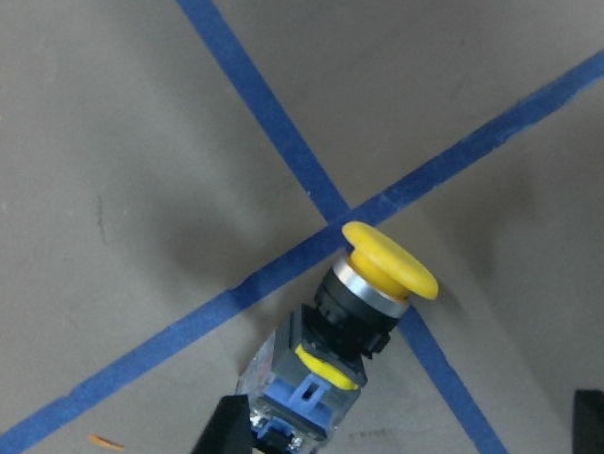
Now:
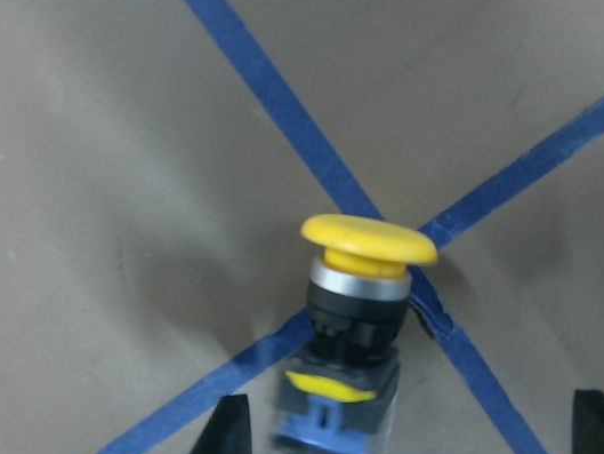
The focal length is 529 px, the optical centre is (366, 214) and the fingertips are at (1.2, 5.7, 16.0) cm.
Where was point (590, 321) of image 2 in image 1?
[520, 290]
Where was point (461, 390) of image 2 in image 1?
[402, 346]
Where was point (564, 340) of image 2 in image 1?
[496, 306]
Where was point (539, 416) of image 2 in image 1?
[472, 375]
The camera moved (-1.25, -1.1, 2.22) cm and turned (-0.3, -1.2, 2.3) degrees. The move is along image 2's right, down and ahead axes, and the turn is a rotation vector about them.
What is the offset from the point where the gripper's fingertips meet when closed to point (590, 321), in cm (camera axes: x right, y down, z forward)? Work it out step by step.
Match in image 1: (520, 290)
Lens distortion: small
Corrected for the turn = (520, 290) rotated by (0.3, 1.2, -2.3) degrees = (535, 281)
Disparity in x = 535 - 590 = -55 px
Pixels from centre = 535 - 366 = 169 px
Depth = (focal length × move right - pixels from centre × move ahead) / disparity = (529 × (-1.25) - 169 × 2.22) / (-55) = (-661.25 - 375.18) / (-55) = -1036.43 / (-55) = 18.8 cm
Right of the camera = (x - centre x) × depth / focal length = (590 - 366) × 18.8 / 529 = 8.0 cm
Down from the camera = (y - centre y) × depth / focal length = (321 - 214) × 18.8 / 529 = 3.8 cm
From the fingertips = (right, down, depth) - fingertips = (8.0, 3.8, 18.8) - (1.2, 5.7, 16.0) = (6.8, -1.9, 2.8) cm
Between the fingers? no
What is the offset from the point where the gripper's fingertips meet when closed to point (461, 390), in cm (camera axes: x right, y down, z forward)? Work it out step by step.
Match in image 1: (402, 346)
Lens distortion: small
Corrected for the turn = (402, 346) rotated by (0.3, 1.2, -2.3) degrees = (418, 342)
Disparity in y = 342 - 390 = -48 px
Pixels from centre = 342 - 214 = 128 px
Depth = (focal length × move down - pixels from centre × move ahead) / disparity = (529 × (-1.1) - 128 × 2.22) / (-48) = (-581.9 - 284.16) / (-48) = -866.06 / (-48) = 18.0 cm
Right of the camera = (x - centre x) × depth / focal length = (461 - 366) × 18.0 / 529 = 3.2 cm
Down from the camera = (y - centre y) × depth / focal length = (390 - 214) × 18.0 / 529 = 6.0 cm
From the fingertips = (right, down, depth) - fingertips = (3.2, 6.0, 18.0) - (1.2, 5.7, 16.0) = (2.0, 0.3, 2.0) cm
Between the fingers? no
